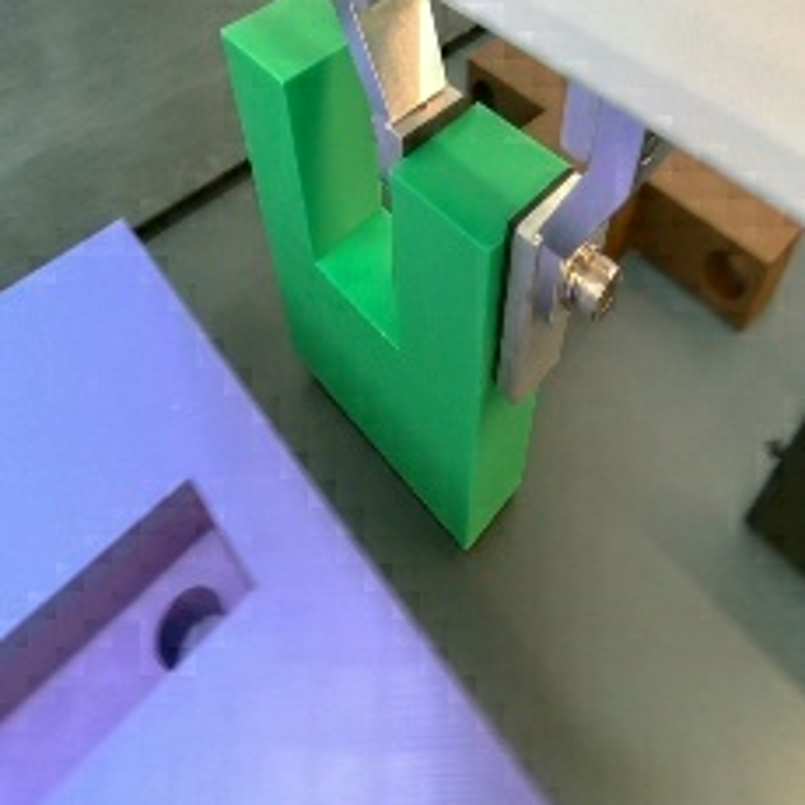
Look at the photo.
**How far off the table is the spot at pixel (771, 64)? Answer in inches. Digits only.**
5.7

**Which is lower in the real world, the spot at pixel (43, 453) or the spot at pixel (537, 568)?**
spot at pixel (537, 568)

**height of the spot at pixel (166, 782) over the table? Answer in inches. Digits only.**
2.1

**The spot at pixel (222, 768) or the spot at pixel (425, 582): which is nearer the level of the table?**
spot at pixel (425, 582)

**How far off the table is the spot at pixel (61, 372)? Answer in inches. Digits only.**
2.1

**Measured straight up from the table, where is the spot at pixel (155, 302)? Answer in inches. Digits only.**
2.1

